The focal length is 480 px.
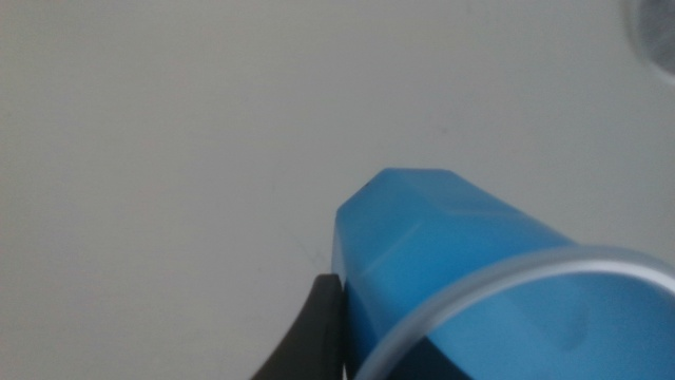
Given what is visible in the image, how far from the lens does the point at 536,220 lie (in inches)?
11.40

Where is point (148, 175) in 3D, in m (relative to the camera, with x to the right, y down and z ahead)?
(-0.104, -0.009, 0.256)

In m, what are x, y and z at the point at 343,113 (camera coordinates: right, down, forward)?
(0.000, -0.044, 0.265)

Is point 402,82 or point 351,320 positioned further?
point 402,82

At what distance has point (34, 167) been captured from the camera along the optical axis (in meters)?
0.25

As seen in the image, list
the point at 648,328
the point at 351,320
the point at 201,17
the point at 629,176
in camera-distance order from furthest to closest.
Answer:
the point at 629,176 → the point at 201,17 → the point at 648,328 → the point at 351,320

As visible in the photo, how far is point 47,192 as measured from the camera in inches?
9.84

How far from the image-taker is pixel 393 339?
8.6cm

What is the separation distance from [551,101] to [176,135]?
0.21 m

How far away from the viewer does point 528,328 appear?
0.18 m

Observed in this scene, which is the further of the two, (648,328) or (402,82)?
(402,82)

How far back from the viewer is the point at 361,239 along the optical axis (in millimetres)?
255

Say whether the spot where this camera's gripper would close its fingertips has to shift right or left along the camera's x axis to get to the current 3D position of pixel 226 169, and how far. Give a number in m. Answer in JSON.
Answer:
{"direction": "left", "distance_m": 0.067}

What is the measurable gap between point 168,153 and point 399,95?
5.11 inches

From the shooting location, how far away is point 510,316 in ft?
0.61

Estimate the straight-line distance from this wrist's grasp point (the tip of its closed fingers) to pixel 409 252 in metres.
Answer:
0.12

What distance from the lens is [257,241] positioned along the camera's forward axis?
0.27 metres

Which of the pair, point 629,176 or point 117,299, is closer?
point 117,299

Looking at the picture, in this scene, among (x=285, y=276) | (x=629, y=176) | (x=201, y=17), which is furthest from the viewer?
(x=629, y=176)

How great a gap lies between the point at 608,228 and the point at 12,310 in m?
0.35

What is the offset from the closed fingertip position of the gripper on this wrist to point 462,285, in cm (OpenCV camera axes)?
(4.5, 0.9, 7.5)

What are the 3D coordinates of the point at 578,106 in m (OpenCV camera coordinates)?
(0.139, -0.051, 0.283)

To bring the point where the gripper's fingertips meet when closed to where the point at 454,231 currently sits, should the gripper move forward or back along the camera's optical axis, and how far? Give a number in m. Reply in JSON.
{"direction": "forward", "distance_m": 0.136}

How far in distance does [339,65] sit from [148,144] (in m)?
0.11

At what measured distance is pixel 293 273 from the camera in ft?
0.90

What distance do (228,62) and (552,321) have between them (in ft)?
0.65
